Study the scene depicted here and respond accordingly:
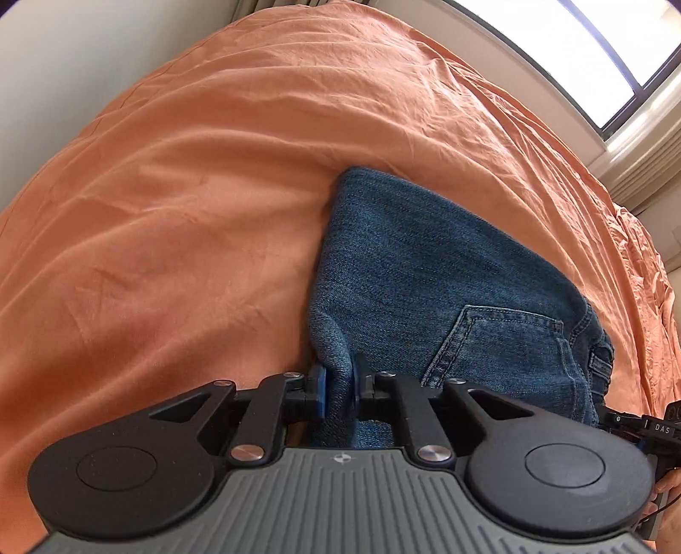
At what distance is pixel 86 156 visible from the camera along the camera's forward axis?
5.05 inches

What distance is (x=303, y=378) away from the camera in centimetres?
10.5

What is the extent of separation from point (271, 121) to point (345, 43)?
0.827 feet

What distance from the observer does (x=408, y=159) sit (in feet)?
0.759

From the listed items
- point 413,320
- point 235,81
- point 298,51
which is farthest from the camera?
point 298,51

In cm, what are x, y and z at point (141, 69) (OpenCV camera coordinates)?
(-63.5, -67.7, 66.3)

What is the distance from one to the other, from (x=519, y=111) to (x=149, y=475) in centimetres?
90.8

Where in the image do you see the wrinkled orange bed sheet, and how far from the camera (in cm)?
(179, 205), 13.9 cm

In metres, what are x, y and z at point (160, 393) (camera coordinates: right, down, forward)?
(-0.070, 0.042, 0.101)

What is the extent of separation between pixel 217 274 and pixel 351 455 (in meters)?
0.101

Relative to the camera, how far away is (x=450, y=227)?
0.180 meters

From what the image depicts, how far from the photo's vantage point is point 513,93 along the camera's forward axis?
1.195 m

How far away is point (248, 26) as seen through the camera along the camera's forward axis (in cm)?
29.0

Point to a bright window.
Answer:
(575, 47)

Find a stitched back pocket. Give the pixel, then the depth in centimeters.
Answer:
(502, 350), 16.5 centimeters

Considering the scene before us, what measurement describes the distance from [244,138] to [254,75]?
0.268 ft

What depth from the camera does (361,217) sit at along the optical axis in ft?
0.545

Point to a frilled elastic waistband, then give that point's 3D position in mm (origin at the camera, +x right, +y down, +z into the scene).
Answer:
[426, 273], at (46, -6, 169)

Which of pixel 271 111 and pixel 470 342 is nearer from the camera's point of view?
pixel 470 342

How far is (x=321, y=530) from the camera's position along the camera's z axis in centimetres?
4.0
